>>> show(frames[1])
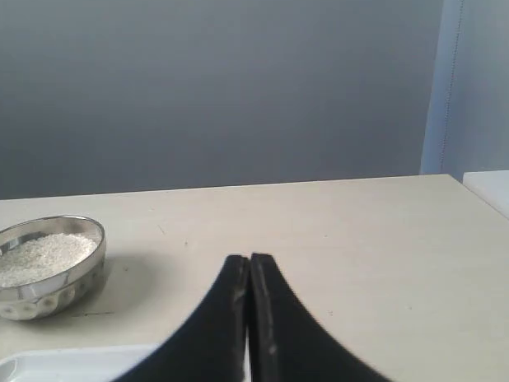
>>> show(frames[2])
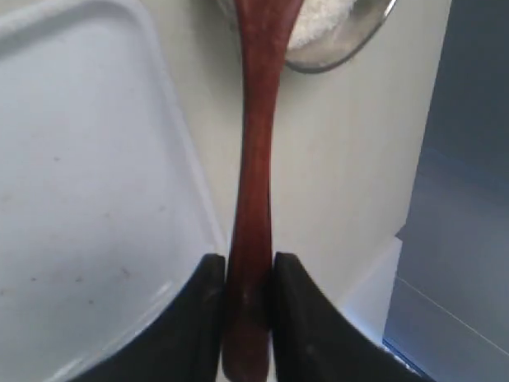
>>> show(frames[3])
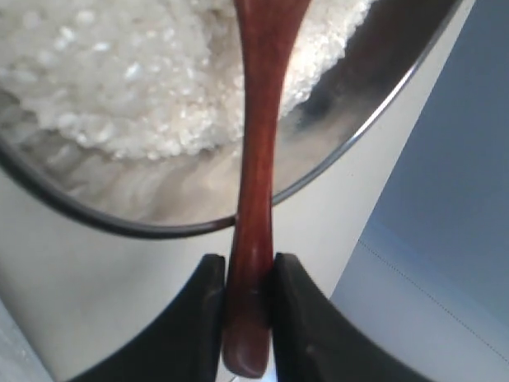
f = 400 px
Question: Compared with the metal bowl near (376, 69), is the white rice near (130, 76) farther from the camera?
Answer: No.

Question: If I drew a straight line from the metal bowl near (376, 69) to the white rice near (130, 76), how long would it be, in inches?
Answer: 3.5 in.

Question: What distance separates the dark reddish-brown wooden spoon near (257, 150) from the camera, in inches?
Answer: 3.9 in.

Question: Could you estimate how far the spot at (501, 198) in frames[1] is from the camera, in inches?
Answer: 23.5 in.

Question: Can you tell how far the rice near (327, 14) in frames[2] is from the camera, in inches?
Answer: 9.5 in.

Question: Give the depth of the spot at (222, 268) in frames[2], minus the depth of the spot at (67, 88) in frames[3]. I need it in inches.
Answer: 1.3 in.

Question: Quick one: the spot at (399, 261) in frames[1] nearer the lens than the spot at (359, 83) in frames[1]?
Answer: Yes.

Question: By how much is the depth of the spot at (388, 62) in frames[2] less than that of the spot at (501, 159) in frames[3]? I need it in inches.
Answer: 6.6 in.

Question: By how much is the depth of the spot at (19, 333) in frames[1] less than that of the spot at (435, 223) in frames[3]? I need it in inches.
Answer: 12.0 in.

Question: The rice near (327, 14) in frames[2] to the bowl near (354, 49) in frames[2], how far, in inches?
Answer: 1.1 in.

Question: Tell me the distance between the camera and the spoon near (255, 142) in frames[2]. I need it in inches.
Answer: 4.0 in.

